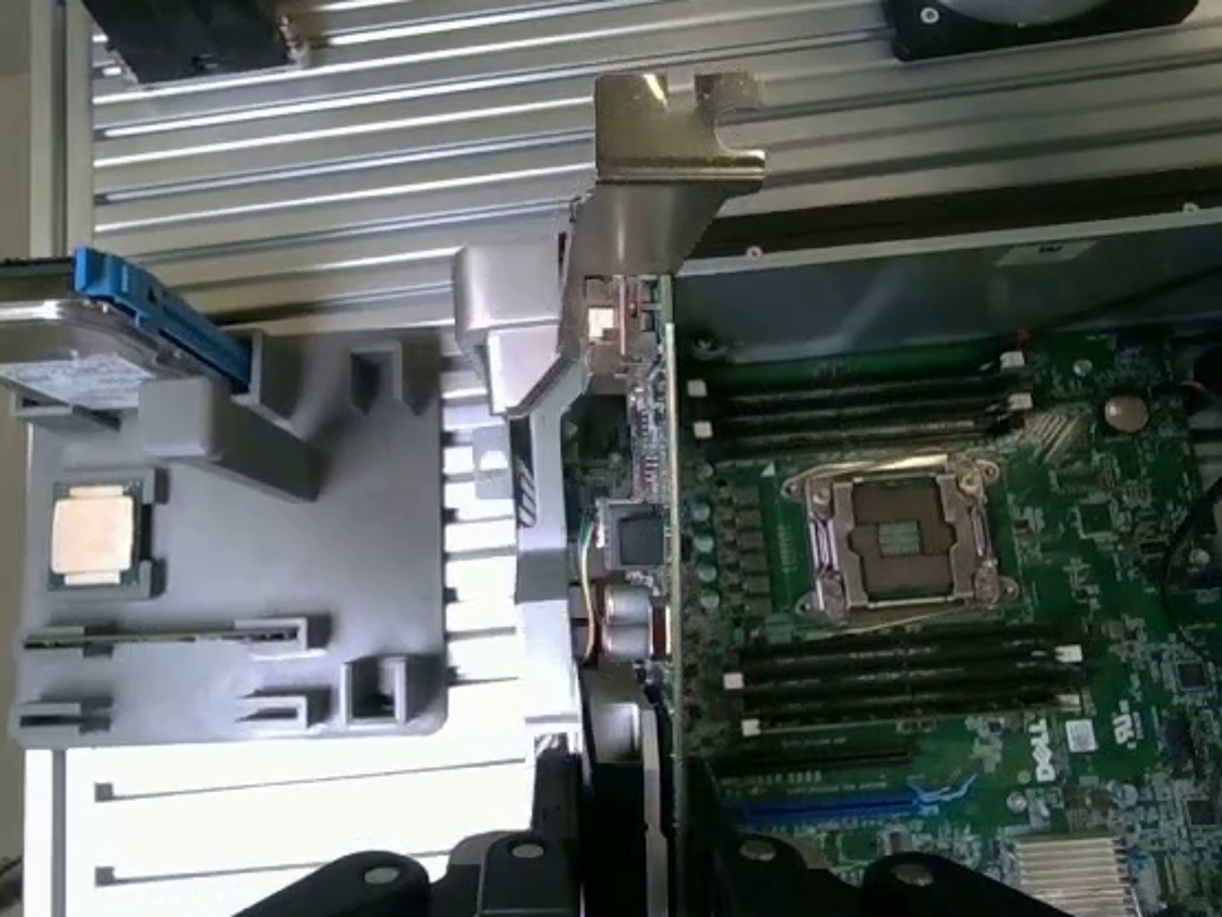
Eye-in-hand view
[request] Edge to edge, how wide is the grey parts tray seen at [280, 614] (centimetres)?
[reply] 21.6 centimetres
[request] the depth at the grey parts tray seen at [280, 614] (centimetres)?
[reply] 43.5 centimetres
